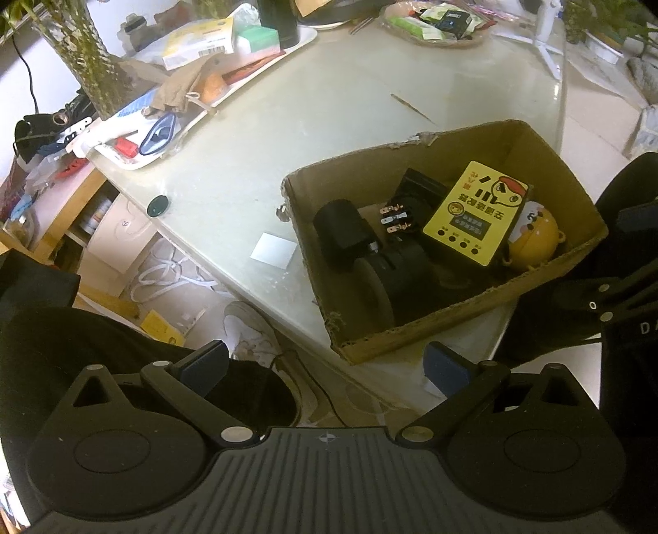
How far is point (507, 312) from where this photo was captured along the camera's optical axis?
9.20 inches

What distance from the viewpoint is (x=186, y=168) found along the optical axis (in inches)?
13.62

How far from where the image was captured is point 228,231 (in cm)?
29.7

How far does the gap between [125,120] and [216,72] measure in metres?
0.168

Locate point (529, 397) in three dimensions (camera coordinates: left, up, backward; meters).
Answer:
(-0.055, -0.034, -0.065)

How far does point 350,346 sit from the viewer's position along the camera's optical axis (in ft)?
0.548

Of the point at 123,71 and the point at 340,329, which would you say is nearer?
the point at 340,329

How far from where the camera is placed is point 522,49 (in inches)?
16.49

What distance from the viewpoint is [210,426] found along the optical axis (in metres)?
0.062

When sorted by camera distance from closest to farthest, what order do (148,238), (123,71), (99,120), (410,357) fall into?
1. (410,357)
2. (123,71)
3. (99,120)
4. (148,238)

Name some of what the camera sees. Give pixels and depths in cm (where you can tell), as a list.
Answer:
- cluttered white tray (197, 95): 31.6 cm
- pale glass table (312, 102)
- round orange-and-white toy (534, 238): 20.0 cm
- yellow cartoon card (477, 217): 19.3 cm
- dark round cap (158, 205): 32.1 cm
- torn cardboard box (362, 164): 22.6 cm

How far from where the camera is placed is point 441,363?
0.112 m

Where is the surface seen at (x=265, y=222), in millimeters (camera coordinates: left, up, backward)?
(60, 50, -295)

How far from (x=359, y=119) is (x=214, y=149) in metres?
0.187

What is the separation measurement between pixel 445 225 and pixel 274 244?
0.510ft

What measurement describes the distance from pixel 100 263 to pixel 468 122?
2.868 ft

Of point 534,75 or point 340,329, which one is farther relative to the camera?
point 534,75

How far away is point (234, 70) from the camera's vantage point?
0.421 metres
